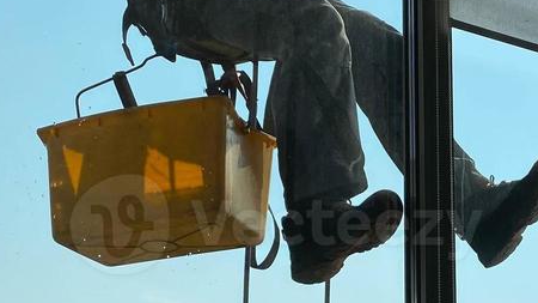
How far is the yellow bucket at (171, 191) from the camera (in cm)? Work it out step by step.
Endpoints: (48, 181), (269, 181)
True size ≈ 36.8 cm
Size in the image = 269 − 48 = 221 px
Focal length ≈ 1160 px
Distance = focal length × true size / size in the image = 1160 × 36.8 / 221 = 193.2 cm
